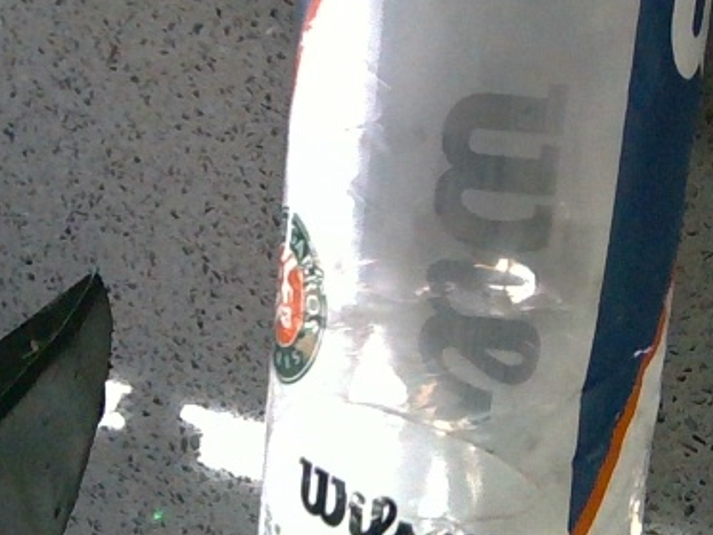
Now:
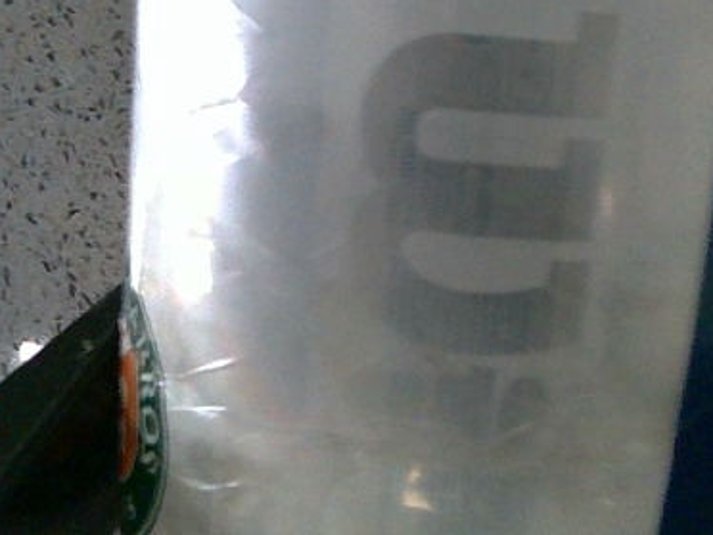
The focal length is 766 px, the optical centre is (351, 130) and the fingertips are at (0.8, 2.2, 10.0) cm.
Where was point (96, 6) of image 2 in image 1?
[235, 58]
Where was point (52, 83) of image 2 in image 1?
[196, 113]
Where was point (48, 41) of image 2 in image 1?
[195, 82]
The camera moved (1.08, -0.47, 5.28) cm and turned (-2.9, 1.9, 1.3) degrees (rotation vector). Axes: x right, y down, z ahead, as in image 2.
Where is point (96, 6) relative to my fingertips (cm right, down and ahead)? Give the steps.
Same point in image 1: (235, 58)
Lens distortion: small
Corrected for the turn = (235, 58) rotated by (2.9, -1.9, -1.3) degrees = (206, 21)
Parallax in x = 206 - 96 = 110 px
Pixels from centre = 206 - 351 = -145 px
Depth = (focal length × move right - pixels from centre × move ahead) / parallax = (766 × 1.08 - (-145) × 5.28) / 110 = (827.28 - (-765.6)) / 110 = 1592.88 / 110 = 14.5 cm
Right of the camera = (x - centre x) × depth / focal length = (96 - 351) × 14.5 / 766 = -4.8 cm
Down from the camera = (y - centre y) × depth / focal length = (6 - 130) × 14.5 / 766 = -2.3 cm
From the fingertips = (right, down, depth) - fingertips = (-4.8, -2.3, 14.5) - (0.8, 2.2, 10.0) = (-5.6, -4.5, 4.5) cm
Between the fingers? no
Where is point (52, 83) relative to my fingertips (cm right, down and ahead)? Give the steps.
Same point in image 1: (196, 113)
Lens distortion: small
Corrected for the turn = (196, 113) rotated by (2.9, -1.9, -1.3) degrees = (168, 78)
Parallax in x = 168 - 52 = 116 px
Pixels from centre = 168 - 351 = -183 px
Depth = (focal length × move right - pixels from centre × move ahead) / parallax = (766 × 1.08 - (-183) × 5.28) / 116 = (827.28 - (-966.24)) / 116 = 1793.52 / 116 = 15.5 cm
Right of the camera = (x - centre x) × depth / focal length = (52 - 351) × 15.5 / 766 = -6.1 cm
Down from the camera = (y - centre y) × depth / focal length = (83 - 130) × 15.5 / 766 = -1.0 cm
From the fingertips = (right, down, depth) - fingertips = (-6.1, -1.0, 15.5) - (0.8, 2.2, 10.0) = (-6.9, -3.2, 5.5) cm
Between the fingers? no
